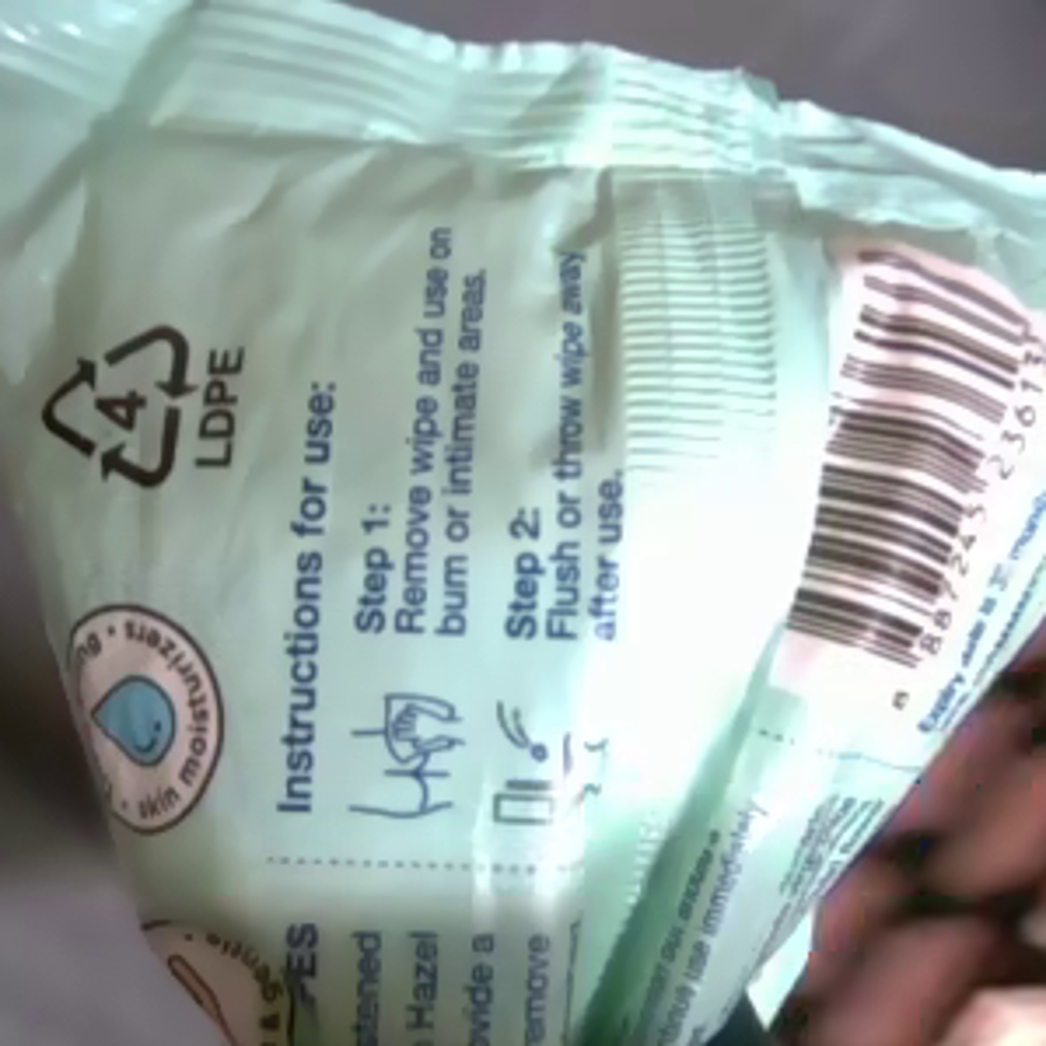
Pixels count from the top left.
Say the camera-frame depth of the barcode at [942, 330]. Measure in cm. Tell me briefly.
8.6 cm.
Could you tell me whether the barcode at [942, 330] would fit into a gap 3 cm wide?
yes
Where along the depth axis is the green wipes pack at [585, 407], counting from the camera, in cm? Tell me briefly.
Looks like 7.9 cm.
